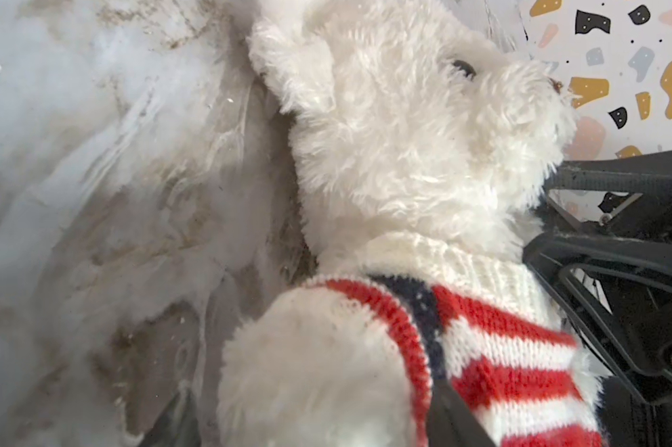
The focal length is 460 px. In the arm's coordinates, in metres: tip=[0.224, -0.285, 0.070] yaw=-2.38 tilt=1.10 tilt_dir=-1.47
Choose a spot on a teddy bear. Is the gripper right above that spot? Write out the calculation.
Teddy bear: pixel (431, 128)
Where the gripper would land: (309, 421)
Error right in the picture ≈ 0.056 m
Error up in the picture ≈ 0.075 m
Picture right, in the arm's axes = (cos(yaw), sin(yaw)) = (cos(-2.38), sin(-2.38)) = (-0.724, -0.690)
Picture up, in the arm's axes = (-sin(yaw), cos(yaw)) = (0.690, -0.724)
Move = error right · picture right + error up · picture up = 0.056 · (-0.724, -0.690) + 0.075 · (0.690, -0.724) = (0.011, -0.093) m
Target = tip + move = (0.224, -0.285) + (0.011, -0.093) = (0.235, -0.378) m
Length of the move = √(0.011² + (-0.093)²) = 0.094 m
Lined up (within 0.02 m)? 0.094 ≥ 0.02, so no
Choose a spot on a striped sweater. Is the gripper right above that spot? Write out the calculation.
Striped sweater: pixel (463, 309)
Where the gripper would land: (309, 421)
Error right in the picture ≈ 0.044 m
Error up in the picture ≈ 0.020 m
Picture right, in the arm's axes = (cos(yaw), sin(yaw)) = (cos(-2.38), sin(-2.38)) = (-0.724, -0.690)
Picture up, in the arm's axes = (-sin(yaw), cos(yaw)) = (0.690, -0.724)
Move = error right · picture right + error up · picture up = 0.044 · (-0.724, -0.690) + 0.020 · (0.690, -0.724) = (-0.018, -0.045) m
Target = tip + move = (0.224, -0.285) + (-0.018, -0.045) = (0.206, -0.330) m
Length of the move = √((-0.018)² + (-0.045)²) = 0.048 m
Lined up (within 0.02 m)? 0.048 ≥ 0.02, so no
